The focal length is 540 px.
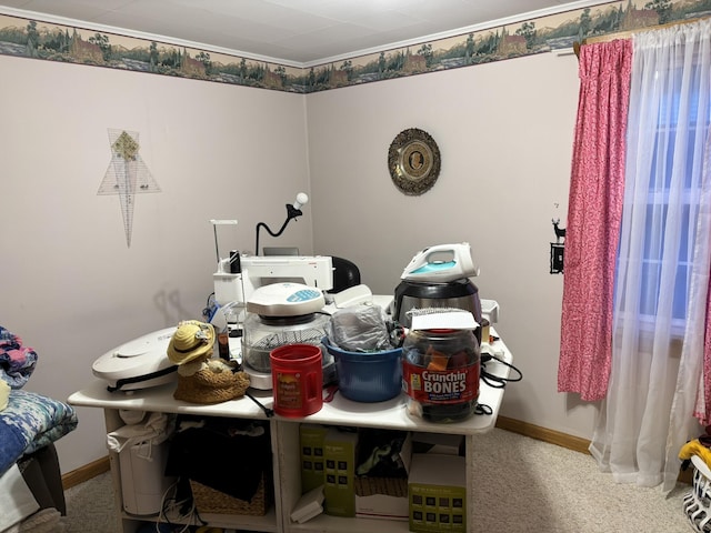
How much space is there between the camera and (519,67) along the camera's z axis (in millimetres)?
2861

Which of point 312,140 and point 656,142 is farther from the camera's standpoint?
point 312,140

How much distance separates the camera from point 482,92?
301 centimetres

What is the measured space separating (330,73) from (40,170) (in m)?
1.90

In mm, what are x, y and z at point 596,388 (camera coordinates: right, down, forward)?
(1206, 610, 2705)

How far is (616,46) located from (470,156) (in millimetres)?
917

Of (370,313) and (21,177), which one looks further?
(21,177)

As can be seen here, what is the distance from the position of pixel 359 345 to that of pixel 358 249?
2.04 meters

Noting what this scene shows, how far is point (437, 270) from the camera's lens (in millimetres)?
2031

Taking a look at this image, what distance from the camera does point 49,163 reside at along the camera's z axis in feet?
8.45

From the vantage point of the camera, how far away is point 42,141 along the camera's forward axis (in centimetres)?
255

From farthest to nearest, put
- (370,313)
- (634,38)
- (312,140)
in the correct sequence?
(312,140)
(634,38)
(370,313)

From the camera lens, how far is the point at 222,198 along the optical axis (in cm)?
334

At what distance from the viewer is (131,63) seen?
2848 mm

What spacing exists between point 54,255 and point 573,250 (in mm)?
2541

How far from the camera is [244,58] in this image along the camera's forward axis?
3395mm

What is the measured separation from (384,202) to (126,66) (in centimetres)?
168

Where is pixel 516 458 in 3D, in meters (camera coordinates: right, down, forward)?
(0.86, 1.03, 2.89)

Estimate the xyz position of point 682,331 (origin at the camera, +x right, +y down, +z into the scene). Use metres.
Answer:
(1.49, 0.30, 2.46)

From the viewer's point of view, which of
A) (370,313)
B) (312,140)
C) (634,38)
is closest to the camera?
(370,313)

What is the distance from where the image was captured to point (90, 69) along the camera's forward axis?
106 inches

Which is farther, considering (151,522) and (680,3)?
(680,3)

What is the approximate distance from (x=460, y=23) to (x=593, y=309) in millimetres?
1663
